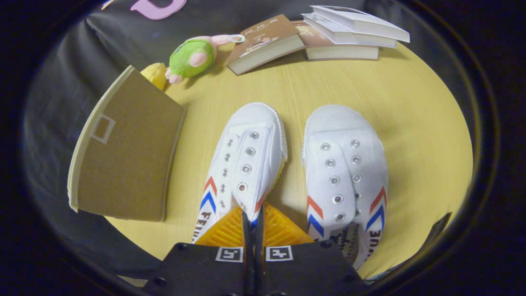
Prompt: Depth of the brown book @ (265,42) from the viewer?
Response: 23.1 cm

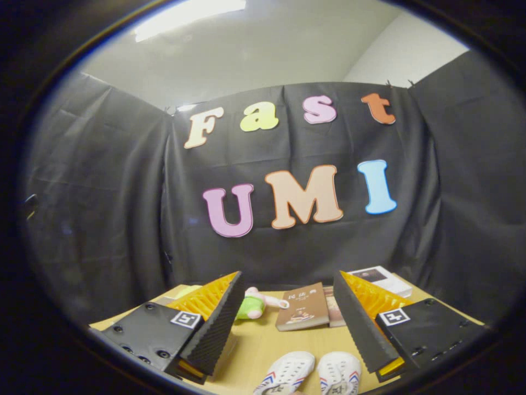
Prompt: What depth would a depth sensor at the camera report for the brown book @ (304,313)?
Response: 43.6 cm

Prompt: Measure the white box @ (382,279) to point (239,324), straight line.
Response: 53.5 cm

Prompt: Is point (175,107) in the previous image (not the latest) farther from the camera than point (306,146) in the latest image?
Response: Nope

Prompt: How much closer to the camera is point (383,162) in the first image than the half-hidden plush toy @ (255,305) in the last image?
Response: 38.1 cm

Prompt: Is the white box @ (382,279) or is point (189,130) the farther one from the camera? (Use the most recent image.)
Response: Point (189,130)

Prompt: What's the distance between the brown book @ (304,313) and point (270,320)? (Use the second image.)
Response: 13.7 cm

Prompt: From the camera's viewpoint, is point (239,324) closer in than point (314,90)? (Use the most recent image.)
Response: Yep

